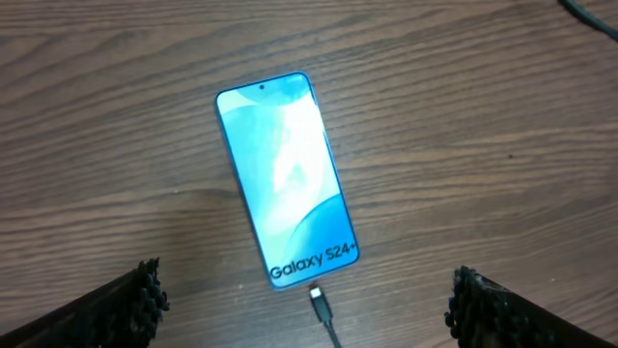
i need the depth for the spot at pixel 73,65
a. 14.0 centimeters
b. 22.6 centimeters
=> b.
i need the depth for the spot at pixel 515,19
a. 89.3 centimeters
b. 51.2 centimeters
c. 29.3 centimeters
d. 16.8 centimeters
=> c.
i need the depth for the spot at pixel 532,163
a. 29.3 centimeters
b. 58.9 centimeters
=> a.
i need the depth for the spot at pixel 342,312
a. 5.6 centimeters
b. 25.8 centimeters
c. 12.1 centimeters
=> b.
i need the depth for the spot at pixel 86,80
a. 22.8 centimeters
b. 43.5 centimeters
=> a.
